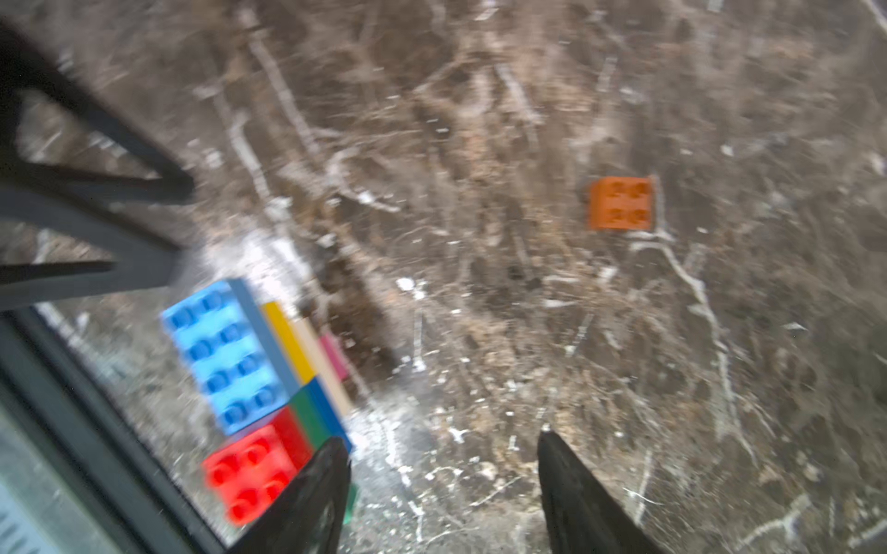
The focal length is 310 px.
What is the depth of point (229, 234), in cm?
21.9
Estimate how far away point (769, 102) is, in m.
0.227
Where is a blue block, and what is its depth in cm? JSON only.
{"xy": [259, 375], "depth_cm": 14.8}
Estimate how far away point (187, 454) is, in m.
0.228
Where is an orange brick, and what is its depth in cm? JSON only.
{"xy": [622, 204], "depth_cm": 20.7}
